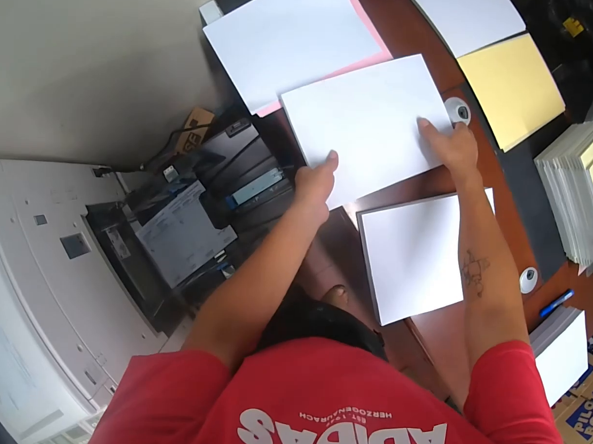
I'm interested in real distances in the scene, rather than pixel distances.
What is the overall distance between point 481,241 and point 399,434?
262 mm

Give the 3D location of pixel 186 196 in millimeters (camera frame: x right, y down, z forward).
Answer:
(-338, -77, 862)

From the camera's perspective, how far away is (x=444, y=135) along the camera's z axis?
435 millimetres

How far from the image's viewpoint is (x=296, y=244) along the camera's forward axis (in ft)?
1.324

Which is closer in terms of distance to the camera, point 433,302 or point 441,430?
point 441,430

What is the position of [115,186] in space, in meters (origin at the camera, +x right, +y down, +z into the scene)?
(-0.597, -0.112, 0.836)

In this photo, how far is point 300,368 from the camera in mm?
319

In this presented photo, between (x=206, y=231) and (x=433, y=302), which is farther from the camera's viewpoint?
(x=206, y=231)

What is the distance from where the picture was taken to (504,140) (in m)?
0.499

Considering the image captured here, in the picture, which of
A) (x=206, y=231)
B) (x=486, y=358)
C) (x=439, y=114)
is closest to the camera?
(x=486, y=358)

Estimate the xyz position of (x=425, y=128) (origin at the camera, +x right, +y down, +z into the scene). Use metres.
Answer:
(0.222, -0.165, 0.468)

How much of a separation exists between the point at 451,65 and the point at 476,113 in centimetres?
11.4

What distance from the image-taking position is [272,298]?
385 mm

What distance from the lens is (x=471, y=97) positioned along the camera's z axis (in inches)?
19.62

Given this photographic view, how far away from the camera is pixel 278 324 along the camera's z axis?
52.2 cm

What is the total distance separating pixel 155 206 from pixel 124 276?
244 mm

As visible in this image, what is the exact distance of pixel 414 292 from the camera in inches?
20.21

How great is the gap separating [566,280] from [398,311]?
1.770ft

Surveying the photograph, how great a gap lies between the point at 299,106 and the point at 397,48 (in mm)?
244

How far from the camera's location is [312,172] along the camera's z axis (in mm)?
439

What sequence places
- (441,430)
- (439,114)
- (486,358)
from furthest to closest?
(439,114), (486,358), (441,430)

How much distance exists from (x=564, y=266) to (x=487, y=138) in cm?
43.6
